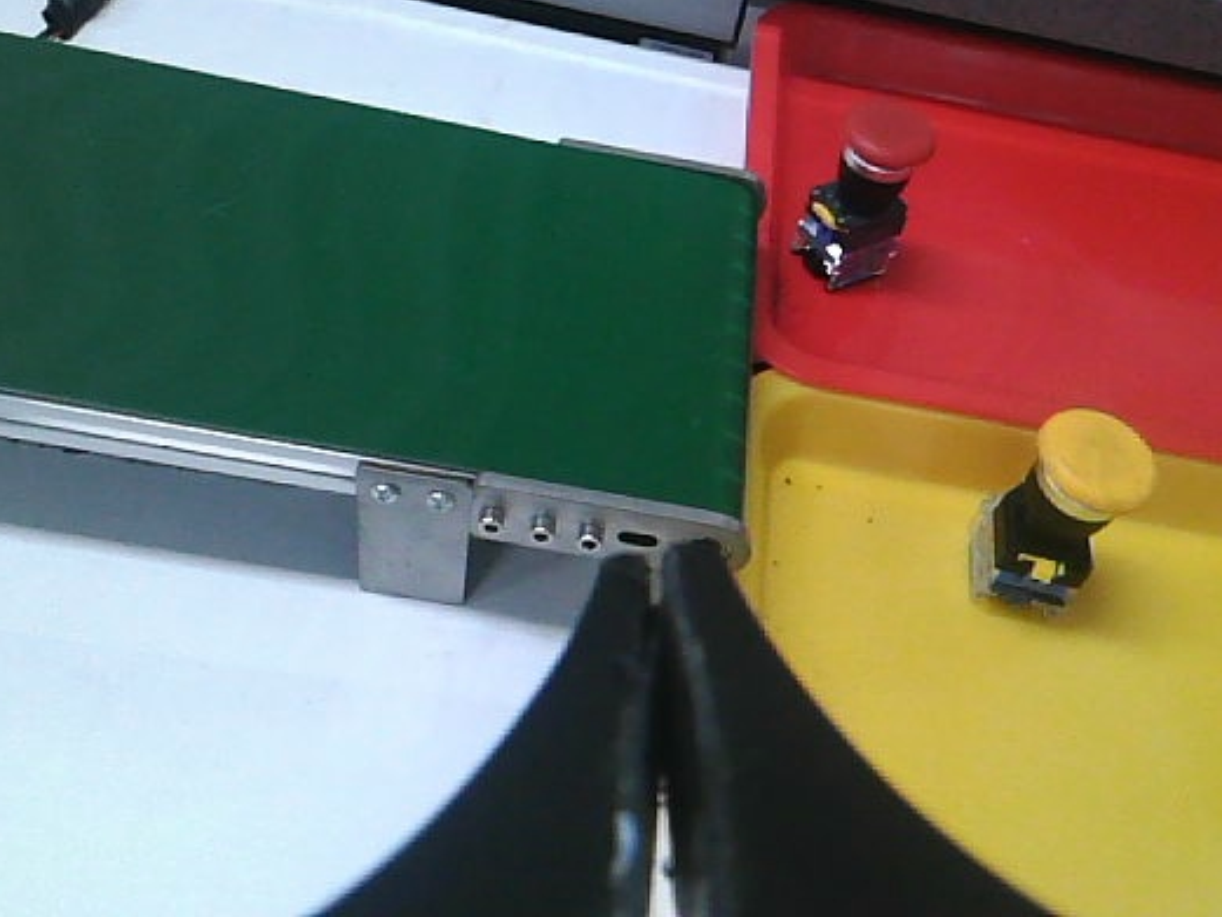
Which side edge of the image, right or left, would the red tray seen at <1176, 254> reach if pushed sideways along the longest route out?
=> left
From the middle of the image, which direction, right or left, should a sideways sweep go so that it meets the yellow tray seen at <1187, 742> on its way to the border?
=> right
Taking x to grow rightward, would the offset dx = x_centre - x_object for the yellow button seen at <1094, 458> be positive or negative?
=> negative
